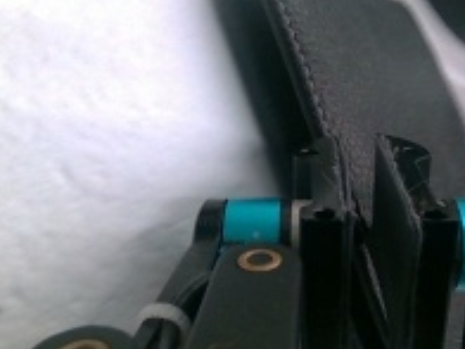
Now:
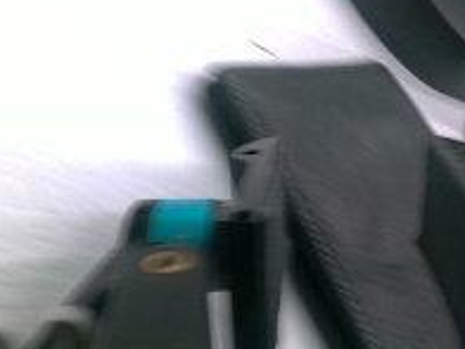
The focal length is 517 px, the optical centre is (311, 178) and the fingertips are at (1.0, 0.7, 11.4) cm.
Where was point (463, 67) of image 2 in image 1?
out of view
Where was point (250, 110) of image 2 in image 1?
[287, 18]
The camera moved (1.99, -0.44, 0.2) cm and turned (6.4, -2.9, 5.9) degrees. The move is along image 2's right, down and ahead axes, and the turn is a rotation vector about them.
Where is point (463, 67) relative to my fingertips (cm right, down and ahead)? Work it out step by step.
Match in image 1: out of view, so can't triangulate
Depth by eye ≈ 26.1 cm
Right of the camera = (x - centre x) × depth / focal length = (463 - 311) × 26.1 / 517 = 7.7 cm
Down from the camera = (y - centre y) × depth / focal length = (67 - 178) × 26.1 / 517 = -5.6 cm
From the fingertips = (right, down, depth) - fingertips = (7.7, -5.6, 26.1) - (1.0, 0.7, 11.4) = (6.7, -6.3, 14.7) cm
Between the fingers? no
